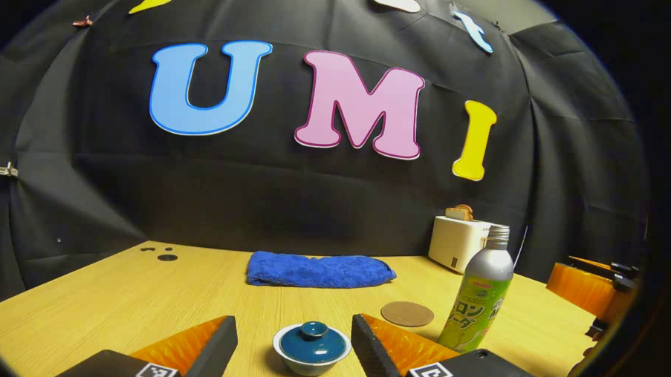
Depth to the small lidded blue ceramic teacup at 311,347, please. In mm, please.
173 mm
Depth to the pale wooden worktop at 117,303, please. In mm, please.
198 mm
Depth to the surface at 422,251, please. In mm, please.
778 mm
Depth to the surface at 277,315, please. In mm, please.
312 mm
Depth to the surface at 266,164, please. In mm, please.
594 mm
Depth to the surface at 461,110, please. In mm, please.
719 mm
How far into the scene is the surface at 154,218, counting from the camera? In mm, please.
528 mm
how far away is the small lidded blue ceramic teacup at 311,347 from the surface at 461,110
In mm, please.
876 mm
